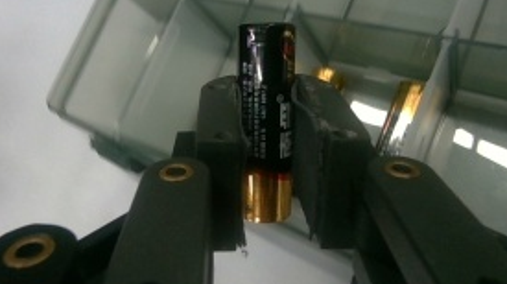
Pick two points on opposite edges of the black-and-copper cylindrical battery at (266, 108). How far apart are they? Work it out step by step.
True size: about 4.8 cm
Edge pixels: (266, 24), (266, 222)
Apparent size = 222 - 24 = 198 px
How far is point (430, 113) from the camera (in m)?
0.114
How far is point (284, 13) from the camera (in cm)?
13.3
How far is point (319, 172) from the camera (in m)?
0.078
